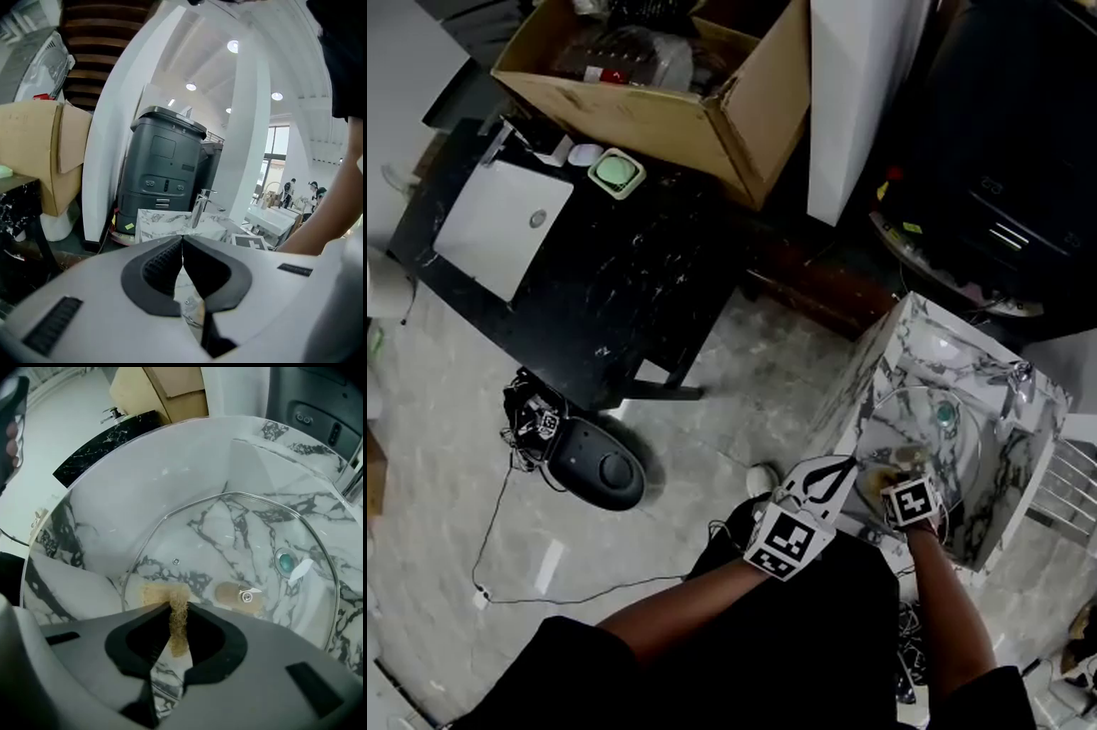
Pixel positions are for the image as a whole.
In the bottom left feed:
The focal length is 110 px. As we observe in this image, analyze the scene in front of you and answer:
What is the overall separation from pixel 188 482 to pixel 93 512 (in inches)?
5.24

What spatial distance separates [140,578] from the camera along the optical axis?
0.188 metres

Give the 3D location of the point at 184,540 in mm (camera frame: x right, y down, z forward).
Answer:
(6, -16, 206)

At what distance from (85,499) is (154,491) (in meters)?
0.080

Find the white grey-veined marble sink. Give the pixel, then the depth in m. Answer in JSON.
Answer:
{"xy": [128, 474], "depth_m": 0.091}

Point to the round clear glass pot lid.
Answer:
(243,553)

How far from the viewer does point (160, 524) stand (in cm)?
17.0

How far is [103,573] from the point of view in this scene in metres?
0.159

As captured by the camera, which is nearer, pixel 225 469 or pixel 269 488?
pixel 269 488

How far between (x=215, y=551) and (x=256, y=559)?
0.246ft

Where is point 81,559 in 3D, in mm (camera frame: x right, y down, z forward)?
(-136, 14, 113)

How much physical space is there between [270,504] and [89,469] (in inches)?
10.32

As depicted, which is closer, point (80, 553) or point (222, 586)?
point (80, 553)

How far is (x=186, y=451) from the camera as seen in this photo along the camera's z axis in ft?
0.354

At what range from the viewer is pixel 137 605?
0.548 ft

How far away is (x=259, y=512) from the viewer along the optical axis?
19.2 cm

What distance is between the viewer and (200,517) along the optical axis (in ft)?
0.732

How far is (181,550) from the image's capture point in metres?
0.199
